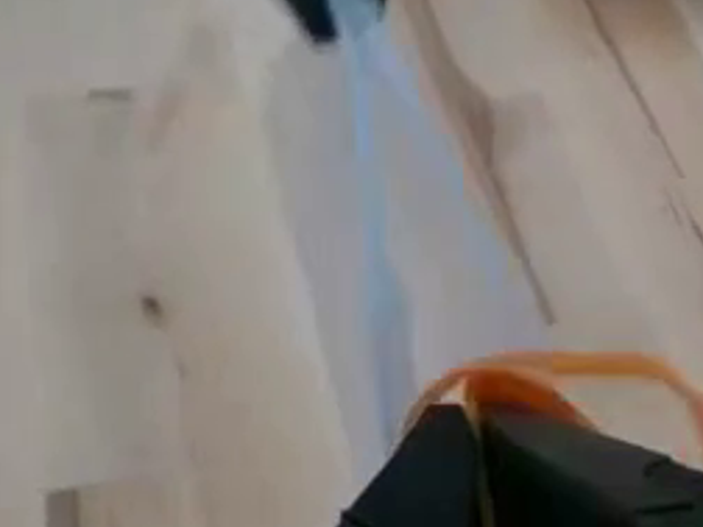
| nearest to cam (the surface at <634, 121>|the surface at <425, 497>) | surface at <425, 497> |
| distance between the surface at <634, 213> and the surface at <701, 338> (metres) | 0.059 |
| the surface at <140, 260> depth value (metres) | 0.311 |
